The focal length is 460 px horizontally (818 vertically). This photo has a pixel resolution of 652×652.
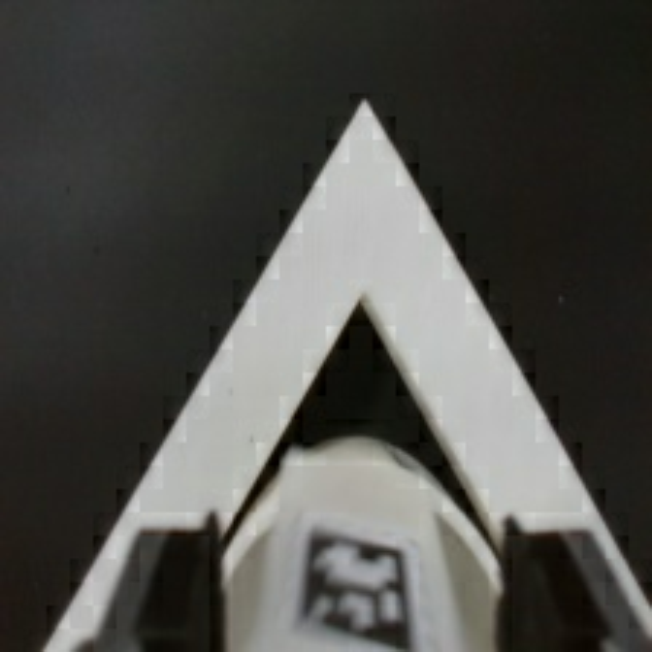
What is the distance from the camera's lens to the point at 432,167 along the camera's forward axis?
0.150m

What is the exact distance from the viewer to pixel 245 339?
0.119 m

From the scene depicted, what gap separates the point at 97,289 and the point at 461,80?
12.4 cm

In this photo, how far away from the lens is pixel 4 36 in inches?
5.88

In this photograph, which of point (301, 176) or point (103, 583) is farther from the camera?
point (301, 176)

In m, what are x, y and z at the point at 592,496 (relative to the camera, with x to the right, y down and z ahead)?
(0.085, 0.032, 0.149)

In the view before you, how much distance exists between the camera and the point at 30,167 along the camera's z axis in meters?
0.149

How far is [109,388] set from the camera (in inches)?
5.85

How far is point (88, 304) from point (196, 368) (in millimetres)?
36

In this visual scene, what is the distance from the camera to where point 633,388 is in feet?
0.491

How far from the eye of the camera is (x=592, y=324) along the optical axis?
0.150 metres

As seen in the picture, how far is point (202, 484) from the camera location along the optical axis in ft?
0.389

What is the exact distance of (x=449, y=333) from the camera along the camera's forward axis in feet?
0.392

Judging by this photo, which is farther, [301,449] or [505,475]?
[301,449]

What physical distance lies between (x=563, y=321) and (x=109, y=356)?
14.7 cm

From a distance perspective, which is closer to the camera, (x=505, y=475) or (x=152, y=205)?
(x=505, y=475)

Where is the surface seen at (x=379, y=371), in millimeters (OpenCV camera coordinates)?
(16, 9, 148)

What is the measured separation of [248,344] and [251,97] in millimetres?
54

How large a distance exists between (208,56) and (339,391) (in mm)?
74

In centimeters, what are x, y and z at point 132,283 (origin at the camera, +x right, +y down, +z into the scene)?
(-6.4, -0.7, 14.9)

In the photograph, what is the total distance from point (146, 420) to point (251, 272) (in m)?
0.043
